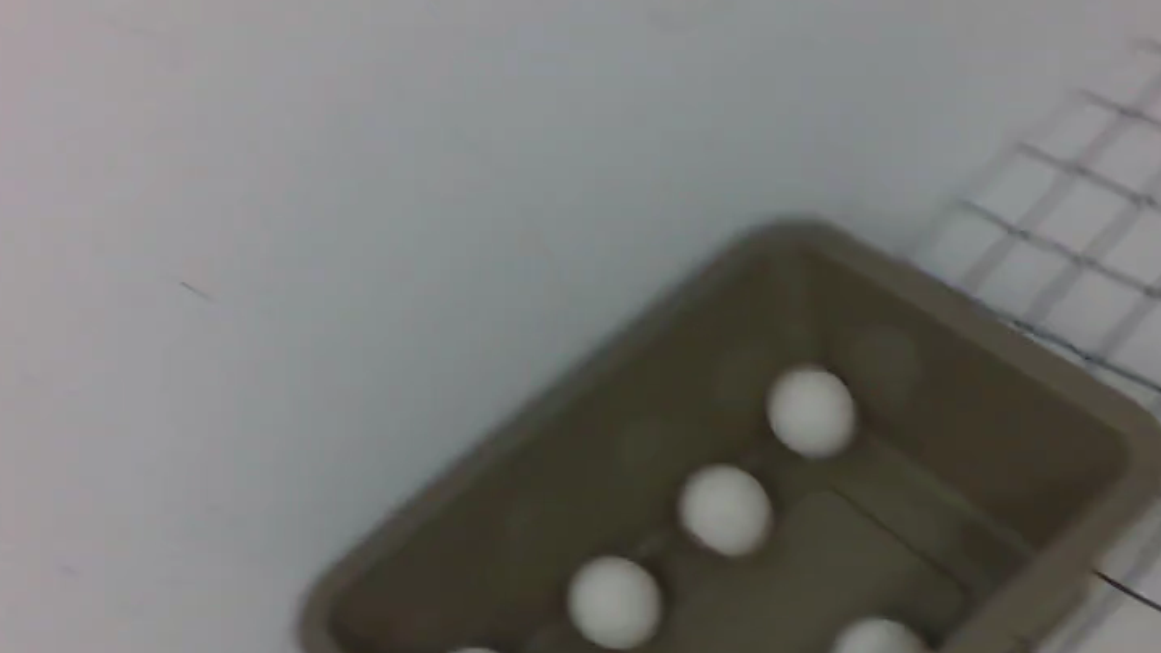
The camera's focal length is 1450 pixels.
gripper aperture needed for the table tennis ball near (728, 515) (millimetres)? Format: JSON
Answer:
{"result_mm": 41}
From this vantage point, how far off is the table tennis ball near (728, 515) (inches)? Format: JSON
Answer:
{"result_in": 24.7}
